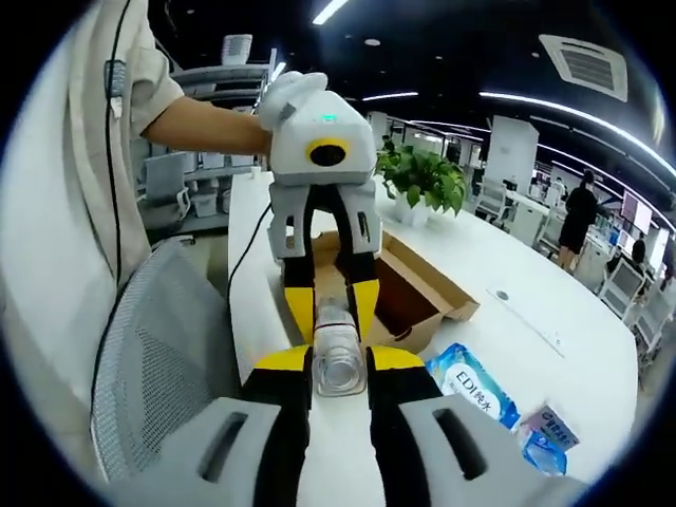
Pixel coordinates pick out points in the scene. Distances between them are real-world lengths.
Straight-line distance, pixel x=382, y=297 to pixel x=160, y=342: 361 mm.
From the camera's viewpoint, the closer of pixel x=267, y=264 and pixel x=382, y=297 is pixel x=382, y=297.
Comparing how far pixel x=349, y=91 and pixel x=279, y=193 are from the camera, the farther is pixel x=349, y=91.
